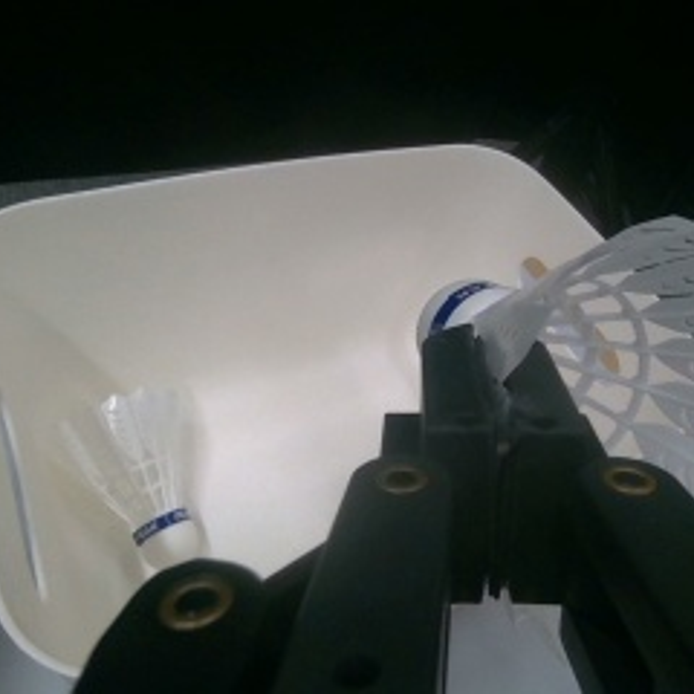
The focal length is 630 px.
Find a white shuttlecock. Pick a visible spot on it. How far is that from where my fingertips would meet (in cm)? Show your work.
Where the fingertips would meet: at (464, 382), depth: about 11.2 cm
White shuttlecock: at (125, 446), depth: about 28.3 cm
Forward = object depth - fingertip depth = 28.3 - 11.2 = 17.1 cm
Right of the fingertips: about -13.9 cm
Down from the fingertips: about 3.9 cm
Total distance = sqrt(forward^2 + right^2 + down^2) = sqrt(17.1^2 + (-13.9)^2 + 3.9^2) = 22.4 cm
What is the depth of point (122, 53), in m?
1.068
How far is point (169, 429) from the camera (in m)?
0.302
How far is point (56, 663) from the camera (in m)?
0.143
